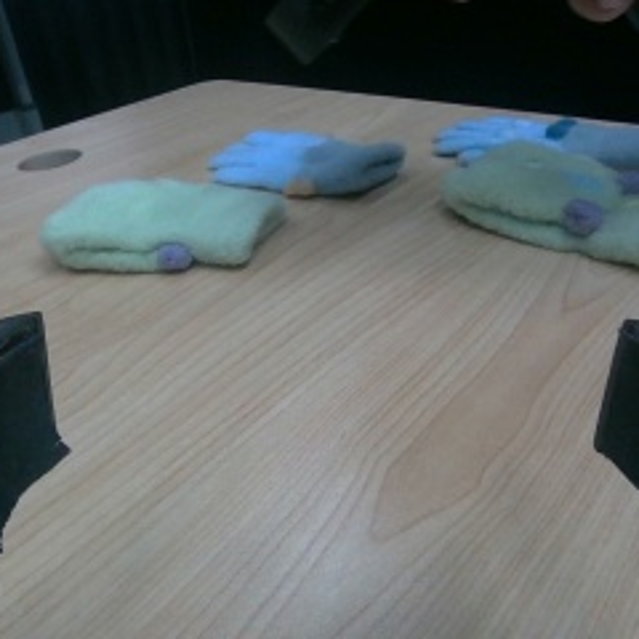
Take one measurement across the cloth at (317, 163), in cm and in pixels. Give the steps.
Physical size ≈ 12.5 cm
Edge pixels: (211, 163), (400, 163)
Apparent size = 400 − 211 = 189 px
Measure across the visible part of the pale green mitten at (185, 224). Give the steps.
Physical size ≈ 11.6 cm
Edge pixels: (46, 224), (280, 224)
Apparent size = 280 − 46 = 234 px
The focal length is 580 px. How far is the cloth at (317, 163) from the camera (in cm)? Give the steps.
Distance from the camera = focal length × physical size / apparent size = 580 × 12.5 / 189 = 38.4 cm
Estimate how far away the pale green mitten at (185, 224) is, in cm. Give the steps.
Distance from the camera = focal length × physical size / apparent size = 580 × 11.6 / 234 = 28.8 cm
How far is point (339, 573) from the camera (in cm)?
14.2
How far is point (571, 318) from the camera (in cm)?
21.9
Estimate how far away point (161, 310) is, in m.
0.251
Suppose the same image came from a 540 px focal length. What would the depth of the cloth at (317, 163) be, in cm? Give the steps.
Distance from the camera = focal length × physical size / apparent size = 540 × 12.5 / 189 = 35.7 cm
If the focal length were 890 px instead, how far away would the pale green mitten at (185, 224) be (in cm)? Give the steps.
Distance from the camera = focal length × physical size / apparent size = 890 × 11.6 / 234 = 44.1 cm
